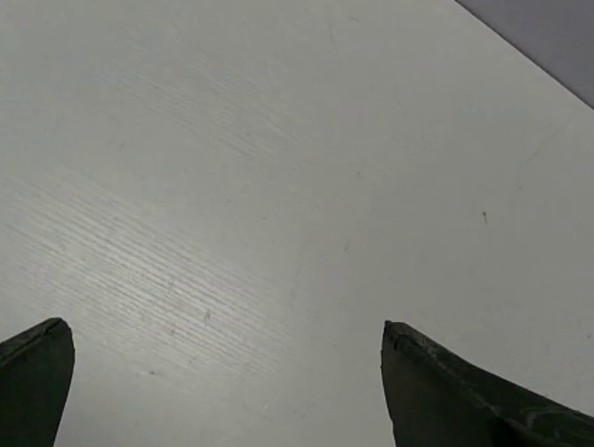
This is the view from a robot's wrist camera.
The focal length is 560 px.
[request] Could you estimate how far the spot at (472, 308) is from the camera? (Unit: centimeters) Digits only.
[reply] 46.4
[request] Could you estimate how far the spot at (305, 139) is from the camera? (Unit: centimeters) Digits only.
[reply] 42.7
[request] Could you estimate how far the spot at (254, 74) is from the camera? (Unit: centimeters) Digits only.
[reply] 41.9
